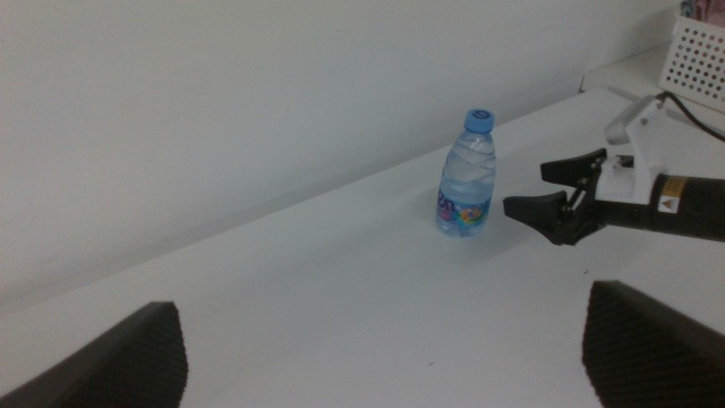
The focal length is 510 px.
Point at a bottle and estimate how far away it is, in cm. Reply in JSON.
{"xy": [469, 169], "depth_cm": 59.2}
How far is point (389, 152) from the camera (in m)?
0.84
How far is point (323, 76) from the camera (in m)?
0.69
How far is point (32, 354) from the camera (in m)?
0.51
